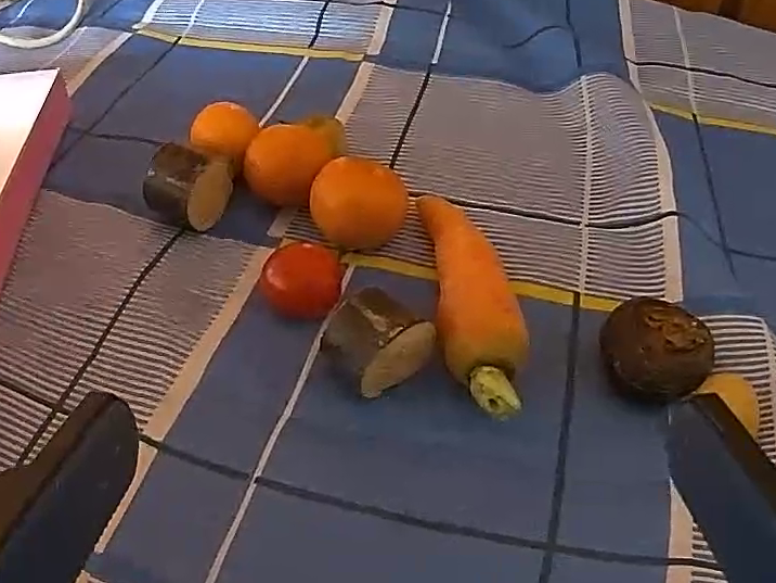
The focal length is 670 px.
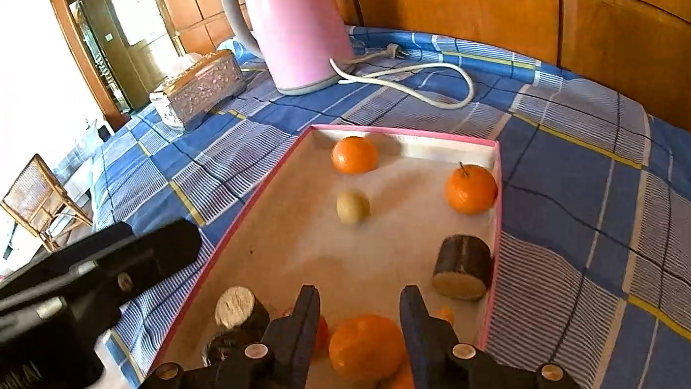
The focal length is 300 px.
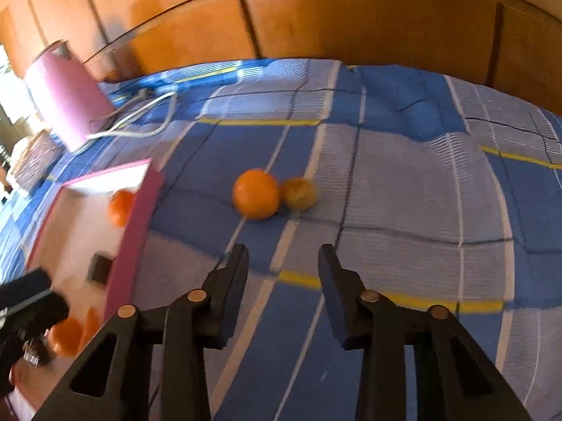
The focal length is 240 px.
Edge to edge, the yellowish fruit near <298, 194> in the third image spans 2.6 centimetres.
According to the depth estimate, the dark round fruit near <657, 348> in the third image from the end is 21.7 centimetres from the camera.
